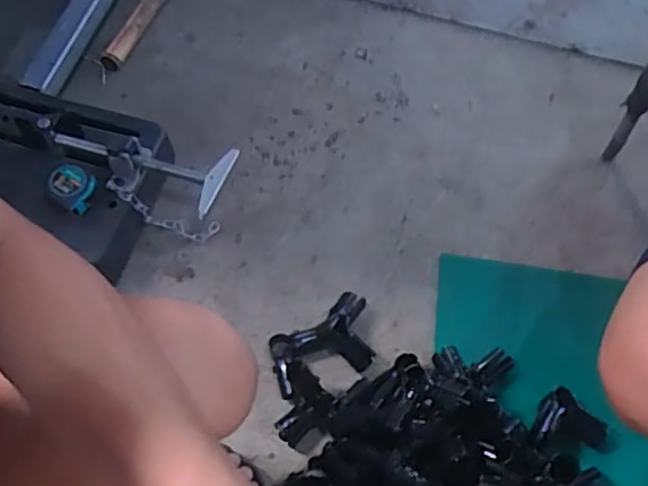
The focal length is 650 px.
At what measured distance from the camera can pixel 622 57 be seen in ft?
3.681

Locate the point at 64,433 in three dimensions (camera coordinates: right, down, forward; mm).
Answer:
(-141, 103, 352)

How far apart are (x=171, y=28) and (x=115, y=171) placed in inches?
14.27

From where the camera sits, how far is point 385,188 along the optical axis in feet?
3.249

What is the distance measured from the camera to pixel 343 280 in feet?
2.976

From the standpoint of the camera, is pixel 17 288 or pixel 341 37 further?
pixel 341 37

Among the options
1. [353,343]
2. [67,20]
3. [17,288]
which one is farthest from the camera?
[67,20]

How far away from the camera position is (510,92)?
1.080 m

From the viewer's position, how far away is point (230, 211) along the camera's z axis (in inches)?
37.81

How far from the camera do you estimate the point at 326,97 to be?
1.057 m

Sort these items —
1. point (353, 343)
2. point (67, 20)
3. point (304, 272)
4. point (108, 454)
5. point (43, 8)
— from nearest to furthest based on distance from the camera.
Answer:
point (108, 454), point (353, 343), point (304, 272), point (67, 20), point (43, 8)

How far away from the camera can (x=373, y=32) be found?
1.119m

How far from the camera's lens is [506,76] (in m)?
1.097

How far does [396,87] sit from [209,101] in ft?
1.005

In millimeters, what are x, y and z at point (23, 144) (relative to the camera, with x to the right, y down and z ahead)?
(-424, -139, 911)

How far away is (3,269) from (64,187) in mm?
492

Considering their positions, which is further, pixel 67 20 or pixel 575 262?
pixel 67 20

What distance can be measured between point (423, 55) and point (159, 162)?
49.6cm

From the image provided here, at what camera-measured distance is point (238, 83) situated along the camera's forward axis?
1.067 m

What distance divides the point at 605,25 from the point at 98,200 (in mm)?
908

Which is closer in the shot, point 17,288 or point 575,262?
point 17,288

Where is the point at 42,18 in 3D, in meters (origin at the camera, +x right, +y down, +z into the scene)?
(-0.501, -0.399, 1.152)

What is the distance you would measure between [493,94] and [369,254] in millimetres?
369
